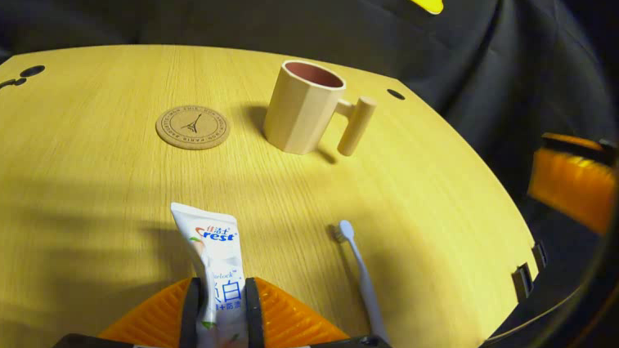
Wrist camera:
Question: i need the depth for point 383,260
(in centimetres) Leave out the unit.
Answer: 25.3

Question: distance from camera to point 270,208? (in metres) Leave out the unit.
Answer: 0.246

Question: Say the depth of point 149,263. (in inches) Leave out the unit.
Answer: 6.3

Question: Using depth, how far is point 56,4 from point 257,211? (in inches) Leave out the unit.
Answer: 22.2

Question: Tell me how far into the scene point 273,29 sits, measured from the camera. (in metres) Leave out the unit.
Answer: 0.491

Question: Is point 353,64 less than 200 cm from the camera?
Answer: yep

